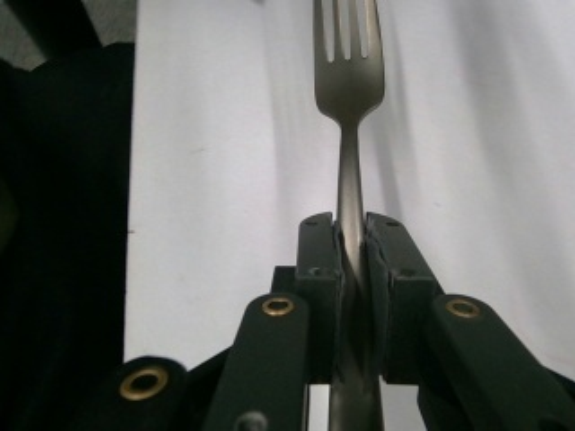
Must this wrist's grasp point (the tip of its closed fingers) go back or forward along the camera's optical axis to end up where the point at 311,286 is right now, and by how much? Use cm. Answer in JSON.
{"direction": "back", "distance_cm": 3.7}

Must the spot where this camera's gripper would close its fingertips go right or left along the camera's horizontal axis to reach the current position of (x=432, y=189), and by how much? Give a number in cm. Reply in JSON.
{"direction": "right", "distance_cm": 4.7}

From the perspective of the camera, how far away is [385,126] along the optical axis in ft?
0.58

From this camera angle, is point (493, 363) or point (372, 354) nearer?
point (493, 363)

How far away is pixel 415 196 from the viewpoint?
0.16 meters

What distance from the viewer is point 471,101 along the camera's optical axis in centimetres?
17.7

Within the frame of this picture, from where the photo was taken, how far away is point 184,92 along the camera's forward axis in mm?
191

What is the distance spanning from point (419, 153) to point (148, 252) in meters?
0.12

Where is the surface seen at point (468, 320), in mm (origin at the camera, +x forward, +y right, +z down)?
(64, 30, 18)

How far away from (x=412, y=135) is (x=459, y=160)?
0.02m

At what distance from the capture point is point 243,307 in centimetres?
15.4

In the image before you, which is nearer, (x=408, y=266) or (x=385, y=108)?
(x=408, y=266)

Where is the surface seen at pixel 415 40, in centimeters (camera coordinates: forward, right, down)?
(19.2, 6.5, -8.8)

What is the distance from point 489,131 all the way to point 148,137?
0.16 meters

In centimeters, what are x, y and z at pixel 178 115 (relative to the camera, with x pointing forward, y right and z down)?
(18.7, -5.1, -4.7)

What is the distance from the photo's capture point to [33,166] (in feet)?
0.84

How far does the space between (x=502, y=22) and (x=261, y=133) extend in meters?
0.14

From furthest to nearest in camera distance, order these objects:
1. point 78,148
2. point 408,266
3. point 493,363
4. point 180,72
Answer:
point 78,148, point 180,72, point 408,266, point 493,363

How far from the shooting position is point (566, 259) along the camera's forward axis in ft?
0.49

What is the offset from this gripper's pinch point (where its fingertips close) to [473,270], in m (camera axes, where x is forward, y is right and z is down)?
(0.039, 0.059, 0.015)

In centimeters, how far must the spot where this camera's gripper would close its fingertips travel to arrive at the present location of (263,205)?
6.2

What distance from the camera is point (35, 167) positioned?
25.7cm

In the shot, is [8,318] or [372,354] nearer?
[372,354]

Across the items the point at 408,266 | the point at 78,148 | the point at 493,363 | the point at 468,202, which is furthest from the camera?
the point at 78,148

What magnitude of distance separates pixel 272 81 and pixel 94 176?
149mm

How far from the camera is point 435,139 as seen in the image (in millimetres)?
172

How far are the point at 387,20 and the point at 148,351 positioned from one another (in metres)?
0.19
